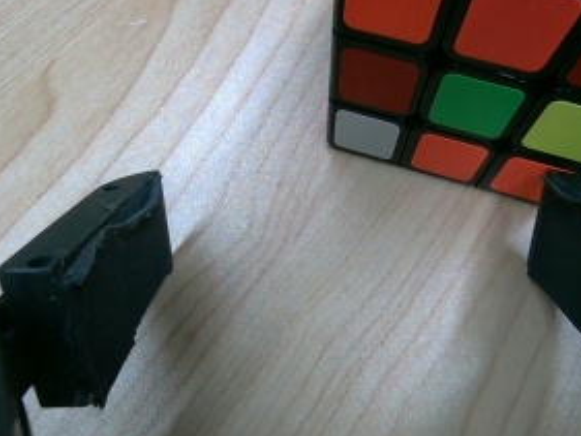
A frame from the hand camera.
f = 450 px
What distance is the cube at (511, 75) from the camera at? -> 68 millimeters
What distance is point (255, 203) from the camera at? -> 106 millimeters
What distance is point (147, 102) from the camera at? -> 119 millimeters
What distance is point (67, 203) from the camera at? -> 109 millimeters
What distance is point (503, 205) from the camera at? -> 102 millimeters
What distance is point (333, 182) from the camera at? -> 106 millimeters
